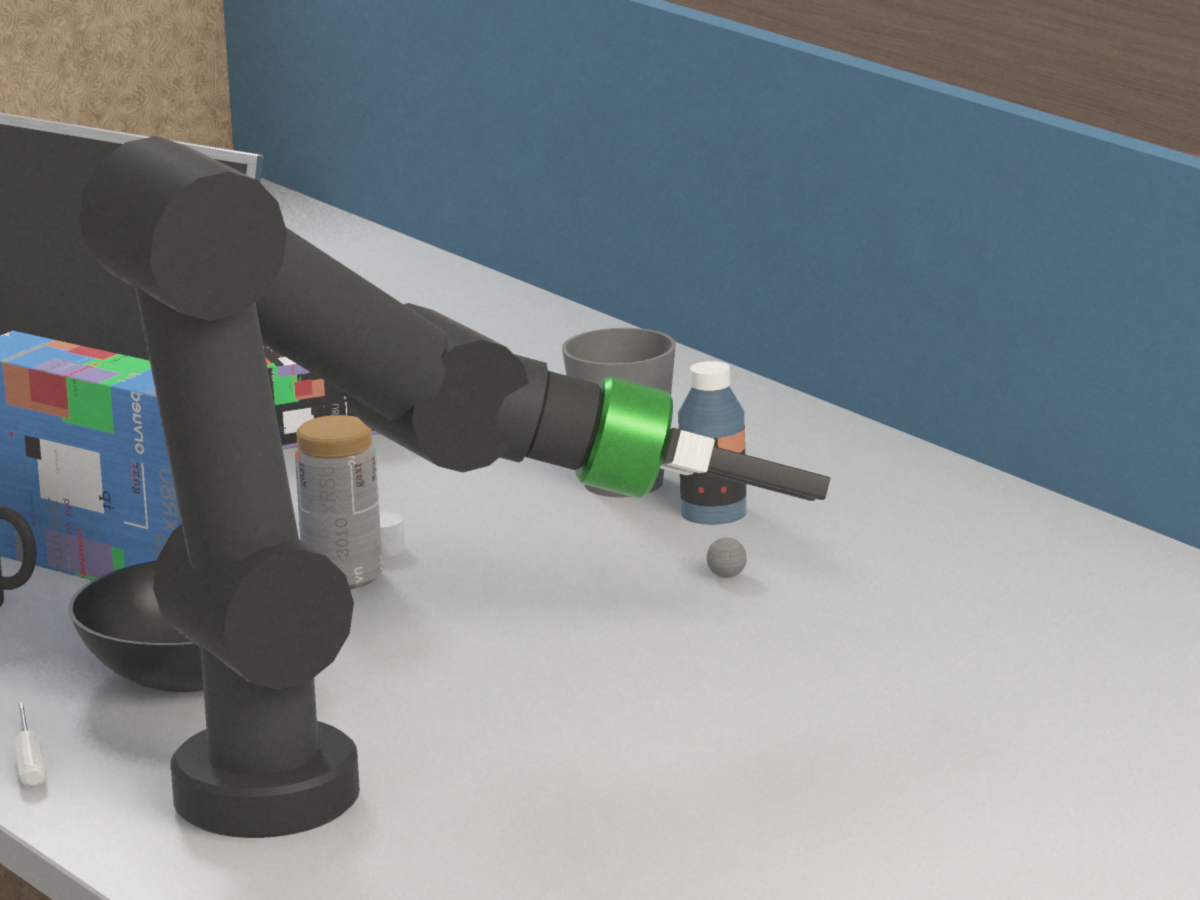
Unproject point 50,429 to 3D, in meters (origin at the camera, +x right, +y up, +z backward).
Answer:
(-0.407, 0.015, -3.080)

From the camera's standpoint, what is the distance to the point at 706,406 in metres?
3.14

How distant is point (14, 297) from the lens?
352.3 cm

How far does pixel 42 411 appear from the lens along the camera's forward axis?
3079 mm

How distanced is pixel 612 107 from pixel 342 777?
3.394ft

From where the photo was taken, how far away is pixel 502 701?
9.400ft

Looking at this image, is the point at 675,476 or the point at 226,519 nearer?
the point at 226,519

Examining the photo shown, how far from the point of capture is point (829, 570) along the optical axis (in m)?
3.07

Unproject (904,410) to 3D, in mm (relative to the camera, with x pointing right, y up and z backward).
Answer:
(245, 32, -3337)

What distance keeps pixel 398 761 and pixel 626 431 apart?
10.87 inches

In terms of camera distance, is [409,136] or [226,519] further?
[409,136]

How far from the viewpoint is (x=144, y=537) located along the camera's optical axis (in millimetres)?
3055

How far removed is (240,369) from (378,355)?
16.5 centimetres

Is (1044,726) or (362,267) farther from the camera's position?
(362,267)

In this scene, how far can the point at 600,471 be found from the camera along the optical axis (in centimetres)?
285.0

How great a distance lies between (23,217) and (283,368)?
0.32 metres

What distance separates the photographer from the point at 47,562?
312.6cm
